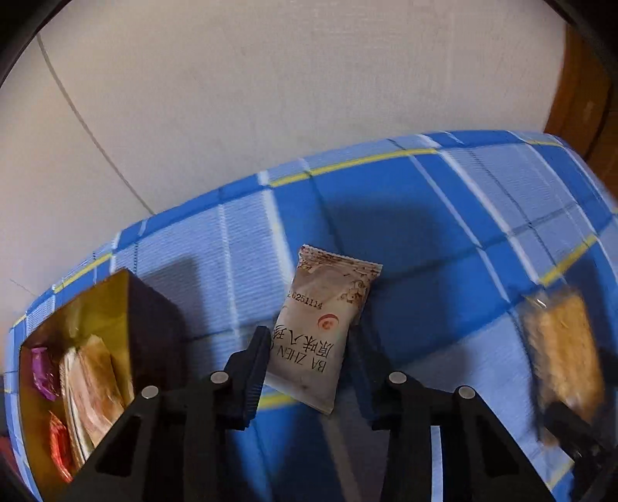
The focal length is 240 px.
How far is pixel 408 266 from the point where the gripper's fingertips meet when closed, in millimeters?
71

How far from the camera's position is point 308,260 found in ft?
0.43

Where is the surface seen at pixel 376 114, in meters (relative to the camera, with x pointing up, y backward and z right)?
(0.177, -0.221, 0.078)

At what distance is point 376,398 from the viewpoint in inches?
2.71

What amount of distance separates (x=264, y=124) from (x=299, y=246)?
14.4 cm

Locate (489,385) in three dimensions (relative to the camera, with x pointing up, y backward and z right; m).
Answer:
(-0.064, -0.090, 0.100)

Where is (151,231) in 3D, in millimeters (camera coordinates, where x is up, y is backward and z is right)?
(36, -193, -152)

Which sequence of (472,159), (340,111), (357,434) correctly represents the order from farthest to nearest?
(340,111)
(472,159)
(357,434)

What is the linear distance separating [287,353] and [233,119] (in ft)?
0.69

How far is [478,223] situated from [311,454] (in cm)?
18.3

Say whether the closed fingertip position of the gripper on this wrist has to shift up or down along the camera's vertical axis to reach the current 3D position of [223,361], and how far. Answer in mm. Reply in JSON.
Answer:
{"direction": "down", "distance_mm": 20}

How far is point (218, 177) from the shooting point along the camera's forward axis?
0.24 metres

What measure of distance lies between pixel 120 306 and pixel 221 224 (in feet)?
0.34

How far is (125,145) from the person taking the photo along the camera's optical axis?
161mm

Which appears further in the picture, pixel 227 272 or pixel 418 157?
pixel 418 157

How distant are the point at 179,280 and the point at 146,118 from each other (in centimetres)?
16.1

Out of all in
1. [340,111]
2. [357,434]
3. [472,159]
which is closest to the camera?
[357,434]

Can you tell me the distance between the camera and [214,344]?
0.13 metres

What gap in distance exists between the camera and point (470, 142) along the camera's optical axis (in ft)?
0.59

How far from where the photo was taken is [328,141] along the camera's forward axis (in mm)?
239

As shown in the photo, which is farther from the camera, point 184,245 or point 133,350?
point 184,245

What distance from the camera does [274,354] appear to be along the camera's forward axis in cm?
11.3

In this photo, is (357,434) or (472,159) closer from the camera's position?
(357,434)

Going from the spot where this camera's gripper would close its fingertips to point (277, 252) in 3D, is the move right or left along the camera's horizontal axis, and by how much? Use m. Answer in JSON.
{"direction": "left", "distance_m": 0.020}

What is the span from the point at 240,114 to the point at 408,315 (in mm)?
222

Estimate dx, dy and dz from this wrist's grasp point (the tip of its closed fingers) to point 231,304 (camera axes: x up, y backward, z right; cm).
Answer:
(1.2, -1.4, -4.8)

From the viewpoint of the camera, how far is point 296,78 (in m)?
0.17
